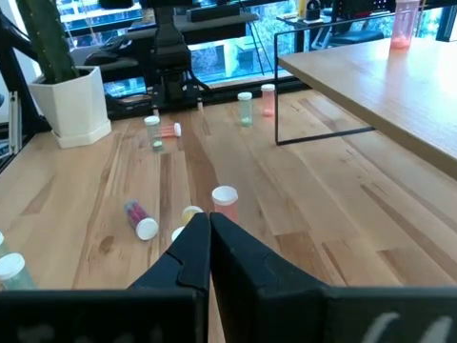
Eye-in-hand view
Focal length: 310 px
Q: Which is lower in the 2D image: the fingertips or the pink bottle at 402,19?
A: The fingertips.
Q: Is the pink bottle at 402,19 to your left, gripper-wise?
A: No.
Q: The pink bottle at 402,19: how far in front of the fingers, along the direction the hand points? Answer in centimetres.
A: 33.8 centimetres.
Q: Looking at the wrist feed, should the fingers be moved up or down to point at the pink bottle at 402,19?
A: Up.
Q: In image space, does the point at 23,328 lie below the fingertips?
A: Yes.
